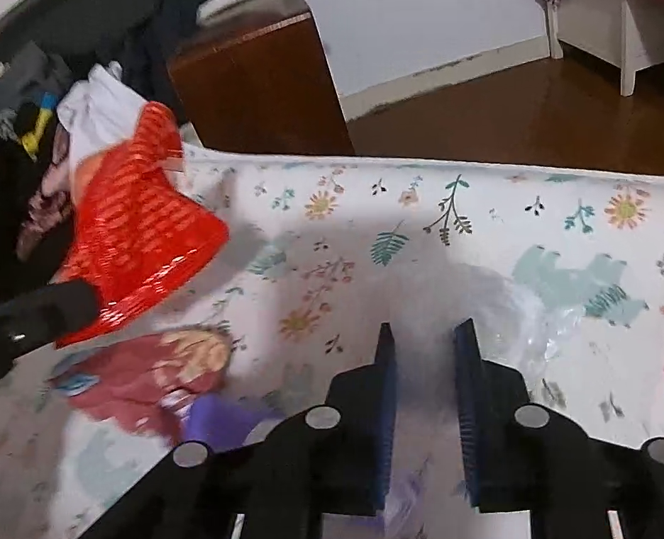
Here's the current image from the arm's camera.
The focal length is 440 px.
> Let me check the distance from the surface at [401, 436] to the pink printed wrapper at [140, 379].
121 mm
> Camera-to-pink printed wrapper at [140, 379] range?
189 mm
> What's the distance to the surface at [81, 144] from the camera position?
611 mm
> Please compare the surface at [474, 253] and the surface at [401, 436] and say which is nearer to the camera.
The surface at [401, 436]
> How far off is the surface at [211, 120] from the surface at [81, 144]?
286 mm
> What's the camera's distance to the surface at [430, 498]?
148 mm
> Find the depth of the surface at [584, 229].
190 mm
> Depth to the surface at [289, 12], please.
459 mm
